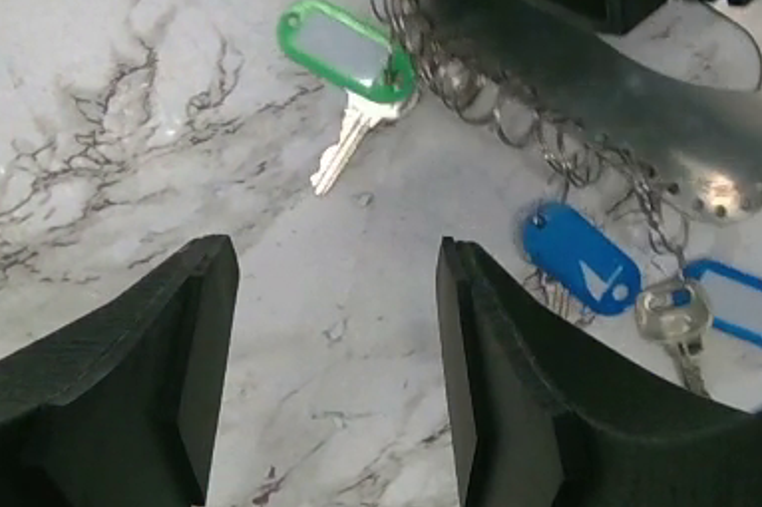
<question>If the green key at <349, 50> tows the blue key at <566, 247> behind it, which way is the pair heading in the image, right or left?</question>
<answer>left</answer>
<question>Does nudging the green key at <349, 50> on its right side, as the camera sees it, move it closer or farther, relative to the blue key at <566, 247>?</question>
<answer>farther</answer>
